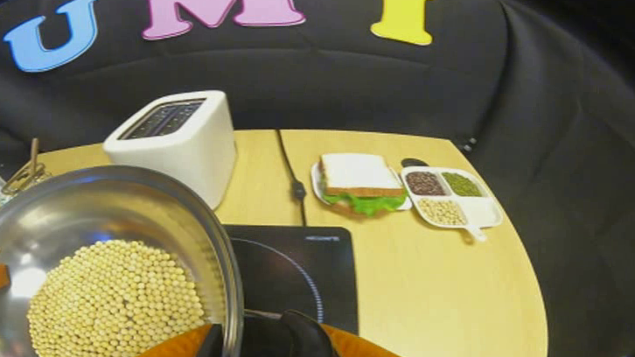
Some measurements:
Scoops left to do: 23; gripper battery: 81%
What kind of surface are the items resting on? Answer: A light wood-coloured tabletop
Tell me the distance from the camera to the white toaster @ [179, 136]. Round it. Answer: about 24 cm
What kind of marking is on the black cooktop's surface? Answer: A curved, circular line
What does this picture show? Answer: A kitchen-like tabletop scene with a toaster, a sandwich, a cooktop, a divided dish and a metal bowl of pale beans.
Depth reading at the black induction cooktop @ [313, 262]? Round it. Answer: about 25 cm
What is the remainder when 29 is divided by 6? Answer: 5
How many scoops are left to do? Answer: 23 scoops
Can you estimate how far the white toaster @ [179, 136] is from the black induction cooktop @ [313, 262]? Round it. Answer: about 20 cm
